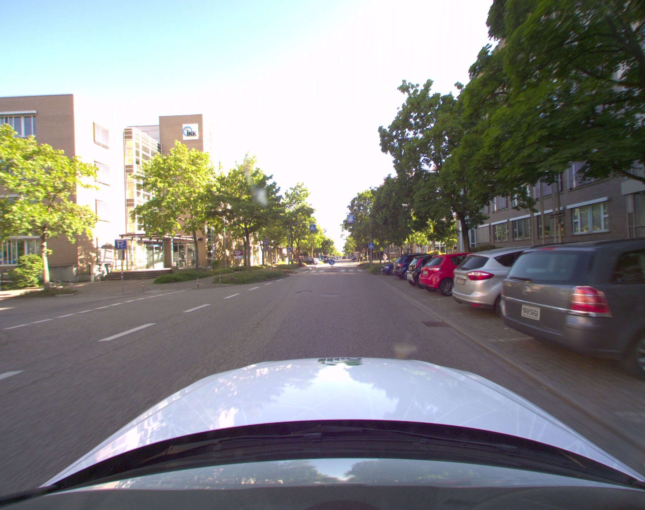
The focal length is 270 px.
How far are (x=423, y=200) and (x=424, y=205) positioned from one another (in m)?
0.39

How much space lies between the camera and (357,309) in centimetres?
769

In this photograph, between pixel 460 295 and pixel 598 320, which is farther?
pixel 460 295

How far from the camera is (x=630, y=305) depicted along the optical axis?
2875 mm

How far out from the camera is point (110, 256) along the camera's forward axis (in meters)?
28.8

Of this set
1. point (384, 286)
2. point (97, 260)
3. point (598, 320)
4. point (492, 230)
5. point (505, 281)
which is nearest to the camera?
point (598, 320)

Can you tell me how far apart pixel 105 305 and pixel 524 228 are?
3341 centimetres

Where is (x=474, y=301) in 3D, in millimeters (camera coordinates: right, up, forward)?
(3511, -1057, 6079)

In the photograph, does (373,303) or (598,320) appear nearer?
(598,320)

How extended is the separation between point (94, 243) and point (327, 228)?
56341 mm

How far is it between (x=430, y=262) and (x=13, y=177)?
2265cm

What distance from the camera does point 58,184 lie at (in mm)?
18682

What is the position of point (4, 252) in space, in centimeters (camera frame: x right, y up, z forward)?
(-2860, 26, 2604)

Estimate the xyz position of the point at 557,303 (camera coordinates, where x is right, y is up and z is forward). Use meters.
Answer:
(2.96, -0.60, 3.26)

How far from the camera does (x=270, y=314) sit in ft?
24.8

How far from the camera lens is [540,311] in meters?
3.55

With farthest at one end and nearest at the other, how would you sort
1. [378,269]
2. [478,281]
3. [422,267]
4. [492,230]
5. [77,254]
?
[492,230]
[77,254]
[378,269]
[422,267]
[478,281]

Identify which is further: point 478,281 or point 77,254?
point 77,254

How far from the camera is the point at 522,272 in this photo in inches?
154

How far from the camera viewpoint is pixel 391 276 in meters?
20.0

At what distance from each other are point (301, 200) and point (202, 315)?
110ft

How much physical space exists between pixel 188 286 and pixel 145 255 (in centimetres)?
1715

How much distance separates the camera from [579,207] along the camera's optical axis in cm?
2009
